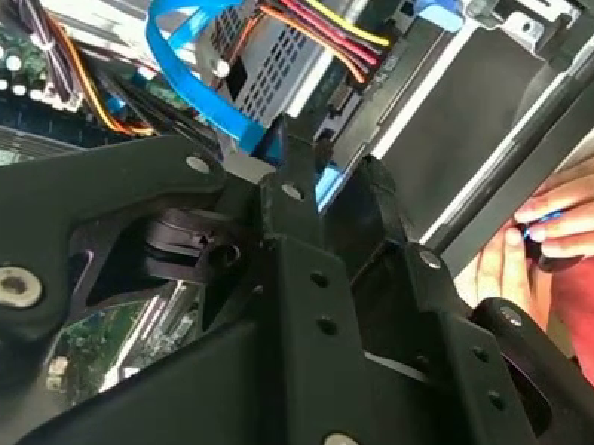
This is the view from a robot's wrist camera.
Query: distance the spot at pixel (x=550, y=212) and the spot at pixel (x=269, y=381)
(Unit: millimetres)
Result: Around 480 mm.
Query: Please report the distance between the lens and the spot at pixel (x=481, y=238). (Unit: millimetres)
Result: Depth: 256 mm.
Query: Give the depth of the spot at pixel (x=269, y=381) relative to the camera. (Unit: millimetres)
Result: The camera is 76 mm from the spot at pixel (x=269, y=381).
Query: Along the viewing direction, how far away is the spot at pixel (x=487, y=134)? (Unit: millimetres)
Result: Its depth is about 246 mm.
Query: Which object lies further away from the lens, the spot at pixel (x=562, y=263) or the spot at pixel (x=131, y=217)?
Result: The spot at pixel (x=562, y=263).
Query: What depth would a depth sensor at the camera report for the spot at pixel (x=91, y=260)? (Unit: millimetres)
Result: The spot at pixel (x=91, y=260) sits about 92 mm away.
Query: What is the distance between the camera and the spot at pixel (x=550, y=212)? (Unit: millimetres)
Result: Roughly 503 mm.
